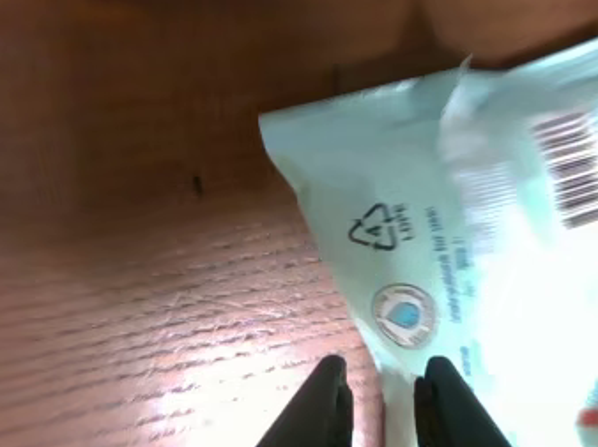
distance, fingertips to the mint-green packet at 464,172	2 inches
